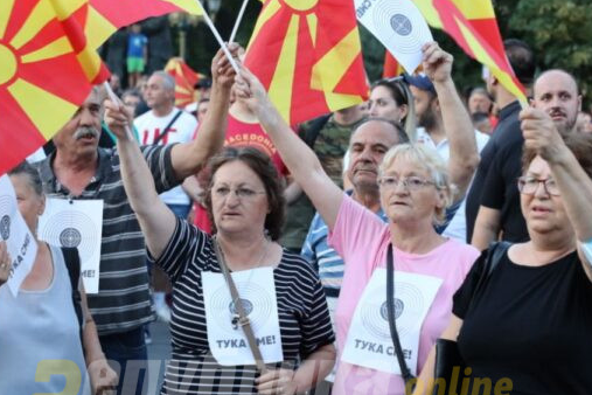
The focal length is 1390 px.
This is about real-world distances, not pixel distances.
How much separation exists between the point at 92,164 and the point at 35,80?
1069 millimetres

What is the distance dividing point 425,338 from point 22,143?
1.40 metres

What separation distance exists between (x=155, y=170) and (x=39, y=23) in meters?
0.99

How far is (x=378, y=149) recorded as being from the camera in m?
5.38

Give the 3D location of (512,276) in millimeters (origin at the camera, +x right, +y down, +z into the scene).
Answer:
(622, 227, 4033)

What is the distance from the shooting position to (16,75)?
4.44m

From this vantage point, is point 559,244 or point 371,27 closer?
point 559,244

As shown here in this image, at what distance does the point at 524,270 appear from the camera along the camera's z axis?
4.02 metres

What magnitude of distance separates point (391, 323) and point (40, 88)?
1.35m

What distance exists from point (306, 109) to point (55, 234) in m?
1.13

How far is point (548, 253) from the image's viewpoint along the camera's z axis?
13.2ft

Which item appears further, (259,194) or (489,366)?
(259,194)

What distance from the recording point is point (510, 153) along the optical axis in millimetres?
6090

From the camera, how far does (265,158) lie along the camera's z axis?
477cm

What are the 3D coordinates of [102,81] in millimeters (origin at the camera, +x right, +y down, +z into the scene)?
(-643, -385, 4613)

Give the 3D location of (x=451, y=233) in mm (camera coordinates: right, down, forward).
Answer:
(729, 167, 6563)

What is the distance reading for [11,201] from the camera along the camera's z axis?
425 cm

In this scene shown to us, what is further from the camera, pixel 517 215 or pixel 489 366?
pixel 517 215

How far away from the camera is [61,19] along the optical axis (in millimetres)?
4466

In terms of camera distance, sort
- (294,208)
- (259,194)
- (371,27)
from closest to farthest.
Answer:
(259,194) < (371,27) < (294,208)

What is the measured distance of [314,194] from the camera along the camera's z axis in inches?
187

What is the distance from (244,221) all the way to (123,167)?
0.47 meters

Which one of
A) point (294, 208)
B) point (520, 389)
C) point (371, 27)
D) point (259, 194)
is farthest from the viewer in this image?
point (294, 208)
